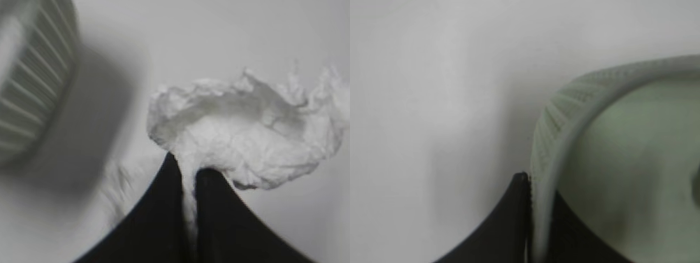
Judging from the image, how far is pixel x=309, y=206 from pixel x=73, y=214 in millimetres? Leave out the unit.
222
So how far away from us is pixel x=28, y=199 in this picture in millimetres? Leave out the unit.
362
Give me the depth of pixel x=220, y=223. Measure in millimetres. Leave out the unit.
78
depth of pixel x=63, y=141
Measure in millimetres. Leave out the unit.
385
